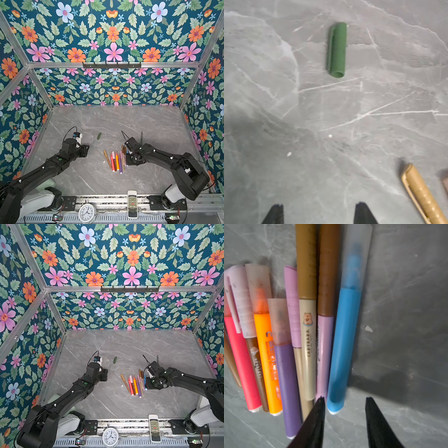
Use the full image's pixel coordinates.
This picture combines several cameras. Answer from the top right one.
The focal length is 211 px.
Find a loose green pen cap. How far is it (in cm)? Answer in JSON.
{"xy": [338, 50], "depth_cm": 21.1}
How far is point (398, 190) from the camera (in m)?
0.193
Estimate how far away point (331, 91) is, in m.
0.207
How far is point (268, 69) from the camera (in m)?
0.197
